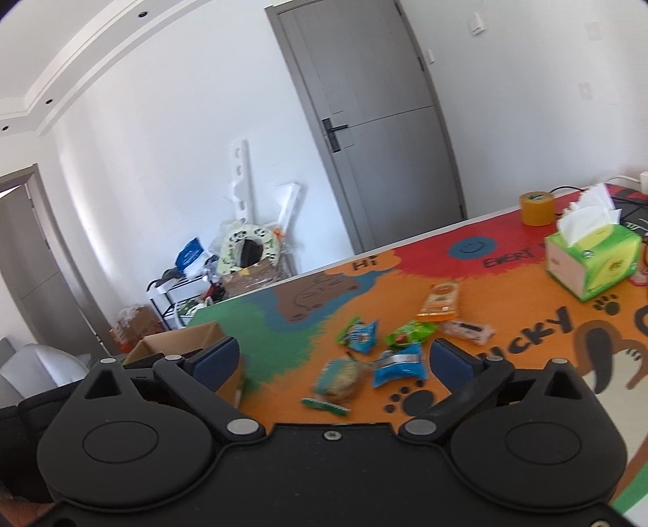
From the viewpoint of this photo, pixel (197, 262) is 203.9 cm away.
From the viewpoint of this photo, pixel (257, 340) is 49.0 cm away.
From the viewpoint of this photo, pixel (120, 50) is 138.0 cm away.
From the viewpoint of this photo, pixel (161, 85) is 161.6 cm away.
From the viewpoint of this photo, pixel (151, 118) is 171.4 cm away.
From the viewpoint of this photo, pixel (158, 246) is 211.3 cm away.
